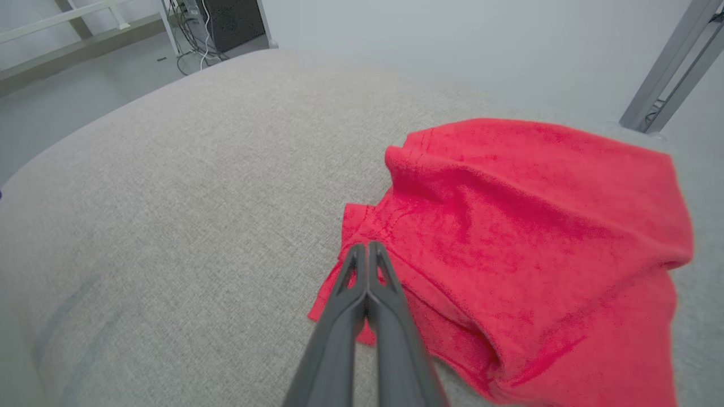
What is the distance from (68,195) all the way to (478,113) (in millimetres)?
423

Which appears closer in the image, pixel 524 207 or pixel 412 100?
pixel 524 207

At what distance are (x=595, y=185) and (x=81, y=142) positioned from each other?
20.40 inches

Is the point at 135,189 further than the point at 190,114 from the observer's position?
No

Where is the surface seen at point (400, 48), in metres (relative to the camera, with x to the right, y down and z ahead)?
(0.095, -0.430, 0.676)

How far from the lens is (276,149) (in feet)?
0.872

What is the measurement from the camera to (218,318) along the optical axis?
16.9 cm

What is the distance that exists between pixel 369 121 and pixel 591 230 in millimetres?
222

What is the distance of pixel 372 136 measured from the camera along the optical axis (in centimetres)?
26.7

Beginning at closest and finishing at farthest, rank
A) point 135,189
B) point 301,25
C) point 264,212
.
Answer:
point 264,212 → point 135,189 → point 301,25

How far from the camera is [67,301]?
0.195 metres

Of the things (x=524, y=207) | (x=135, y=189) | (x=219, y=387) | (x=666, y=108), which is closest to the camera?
(x=524, y=207)

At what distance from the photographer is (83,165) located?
0.298 metres

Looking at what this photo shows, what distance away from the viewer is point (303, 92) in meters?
0.350

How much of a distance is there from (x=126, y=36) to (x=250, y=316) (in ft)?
8.275

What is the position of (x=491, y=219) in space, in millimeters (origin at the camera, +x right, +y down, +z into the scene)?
(60, -3, 128)

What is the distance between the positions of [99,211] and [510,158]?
33.0 centimetres

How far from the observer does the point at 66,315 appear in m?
0.189

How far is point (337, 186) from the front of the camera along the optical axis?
0.224 metres

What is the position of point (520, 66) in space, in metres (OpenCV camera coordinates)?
(0.317, -0.314, 0.544)

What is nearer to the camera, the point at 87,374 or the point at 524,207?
the point at 524,207

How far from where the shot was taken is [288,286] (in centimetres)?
17.4

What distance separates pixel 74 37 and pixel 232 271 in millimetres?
2558
